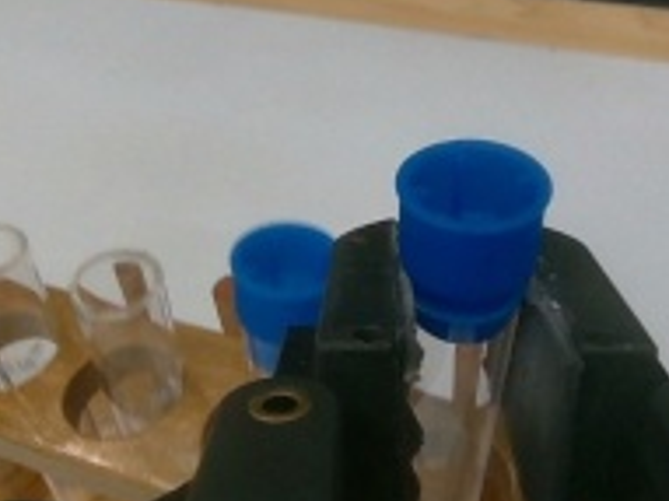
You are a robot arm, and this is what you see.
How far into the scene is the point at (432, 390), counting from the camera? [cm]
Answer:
8.5 cm.
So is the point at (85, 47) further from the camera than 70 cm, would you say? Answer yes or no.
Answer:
No.
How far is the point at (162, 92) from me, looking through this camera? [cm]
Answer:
39.0 cm.
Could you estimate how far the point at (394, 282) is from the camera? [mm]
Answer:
84 mm.
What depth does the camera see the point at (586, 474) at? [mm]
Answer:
76 mm.
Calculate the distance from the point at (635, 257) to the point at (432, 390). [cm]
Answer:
20.8 cm.
